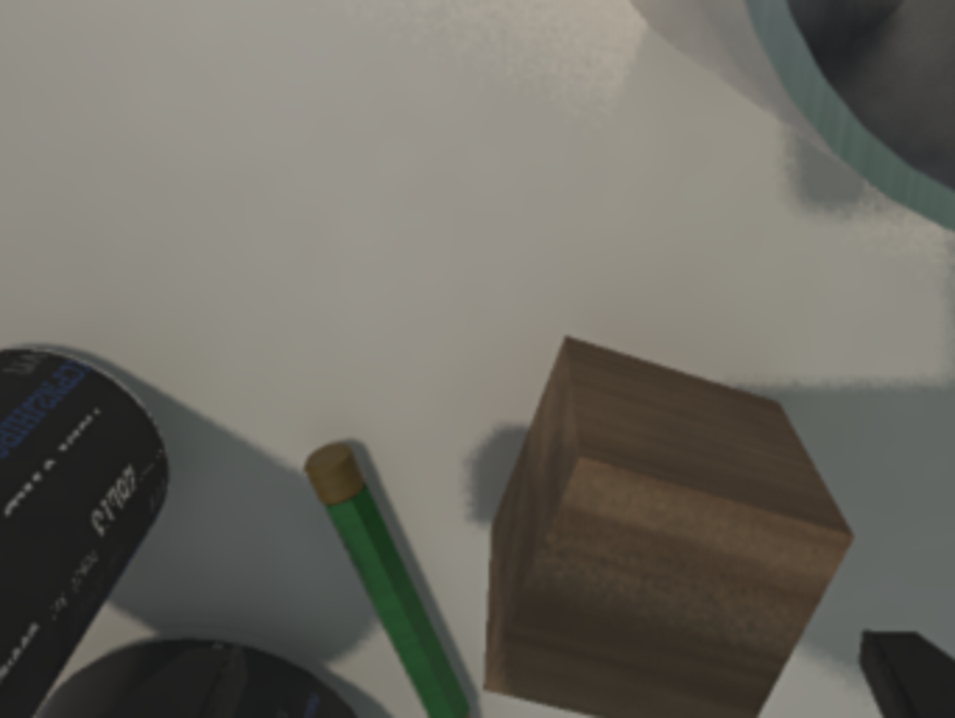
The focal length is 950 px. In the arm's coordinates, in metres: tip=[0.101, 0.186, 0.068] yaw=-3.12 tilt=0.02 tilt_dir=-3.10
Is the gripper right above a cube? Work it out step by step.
Cube: at (654, 548)
Going straight down, the gripper lands at: (538, 339)
Error right in the picture ≈ 0.019 m
Error up in the picture ≈ -0.018 m
Picture right, in the arm's axes = (cos(yaw), sin(yaw)) = (cos(-3.12), sin(-3.12)) = (-1.000, -0.022)
Picture up, in the arm's axes = (-sin(yaw), cos(yaw)) = (0.022, -1.000)
Move = error right * picture right + error up * picture up = 0.019 * (-1.000, -0.022) + (-0.018) * (0.022, -1.000) = (-0.019, 0.018) m
New position = tip + move = (0.101, 0.186) + (-0.019, 0.018) = (0.082, 0.204) m
Distance to move = sqrt((-0.019)^2 + 0.018^2) = 0.026 m
Lined up (within 0.02 m)? 0.026 >= 0.02, so no
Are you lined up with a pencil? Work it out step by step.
Pencil: at (392, 596)
Going straight down, the gripper lands at: (538, 339)
Error right in the picture ≈ -0.034 m
Error up in the picture ≈ -0.057 m
Picture right, in the arm's axes = (cos(yaw), sin(yaw)) = (cos(-3.12), sin(-3.12)) = (-1.000, -0.022)
Picture up, in the arm's axes = (-sin(yaw), cos(yaw)) = (0.022, -1.000)
Move = error right * picture right + error up * picture up = -0.034 * (-1.000, -0.022) + (-0.057) * (0.022, -1.000) = (0.033, 0.058) m
New position = tip + move = (0.101, 0.186) + (0.033, 0.058) = (0.134, 0.244) m
Distance to move = sqrt(0.033^2 + 0.058^2) = 0.067 m
Lined up (within 0.02 m)? 0.067 >= 0.02, so no
